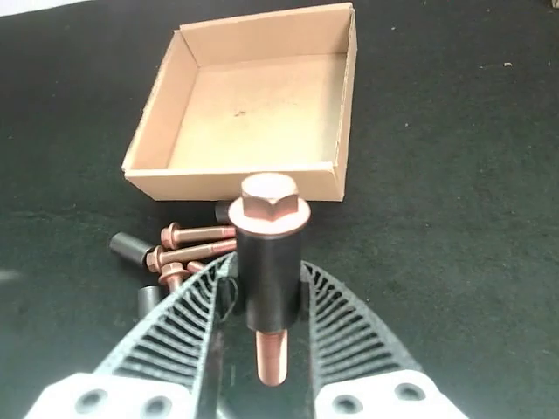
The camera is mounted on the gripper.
The distance from the camera to the surface at 239,169 is 26 centimeters.
The depth of the surface at 156,55 is 41 centimeters.
distance from the surface at 239,169 to the black sleeve located at 269,274 is roughly 16 centimeters
The image puts the black sleeve located at 269,274 at a depth of 11 centimeters.
The distance from the camera to the copper bolt located at 272,206 is 10 centimeters.
A string stretched from the copper bolt located at 272,206 to the surface at 239,363 would measure 18 centimeters.
The estimated depth of the surface at 239,363 from the camera is 24 centimeters.
The camera sees the surface at 517,141 at a depth of 27 centimeters.
